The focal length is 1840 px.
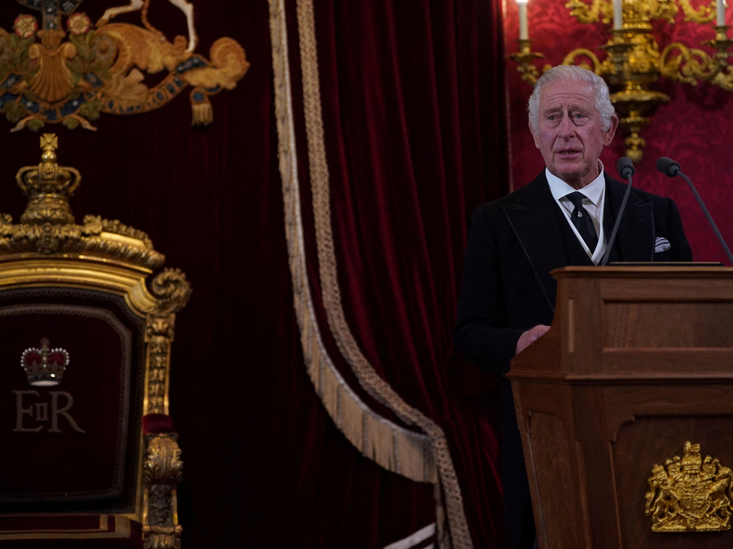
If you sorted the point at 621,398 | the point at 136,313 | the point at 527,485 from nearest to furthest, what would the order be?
the point at 621,398 < the point at 527,485 < the point at 136,313

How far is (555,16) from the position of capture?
622 centimetres

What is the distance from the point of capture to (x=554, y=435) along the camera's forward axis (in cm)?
269

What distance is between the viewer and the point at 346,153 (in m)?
5.96

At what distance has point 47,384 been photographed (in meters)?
5.33

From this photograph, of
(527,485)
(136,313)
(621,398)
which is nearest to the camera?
(621,398)

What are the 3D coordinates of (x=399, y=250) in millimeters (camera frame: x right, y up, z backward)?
(108, 77, -5918)

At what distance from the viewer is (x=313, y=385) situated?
228 inches

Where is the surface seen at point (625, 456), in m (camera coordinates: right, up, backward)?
(0.36, -0.25, -2.55)

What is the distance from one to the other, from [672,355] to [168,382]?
3108 millimetres

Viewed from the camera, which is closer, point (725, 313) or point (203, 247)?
point (725, 313)

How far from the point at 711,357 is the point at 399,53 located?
141 inches

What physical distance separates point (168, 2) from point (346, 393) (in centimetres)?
137

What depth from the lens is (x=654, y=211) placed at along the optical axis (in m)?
3.64

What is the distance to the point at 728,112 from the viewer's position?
626 centimetres

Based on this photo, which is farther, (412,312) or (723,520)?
(412,312)

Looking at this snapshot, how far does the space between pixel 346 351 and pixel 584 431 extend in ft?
10.7

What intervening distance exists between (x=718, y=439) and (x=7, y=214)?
3374mm

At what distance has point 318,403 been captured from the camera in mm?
5852

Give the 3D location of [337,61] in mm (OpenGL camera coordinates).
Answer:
(-95, 696, -6000)

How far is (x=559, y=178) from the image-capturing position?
143 inches

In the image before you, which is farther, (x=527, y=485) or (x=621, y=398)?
(x=527, y=485)

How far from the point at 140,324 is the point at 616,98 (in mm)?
1731
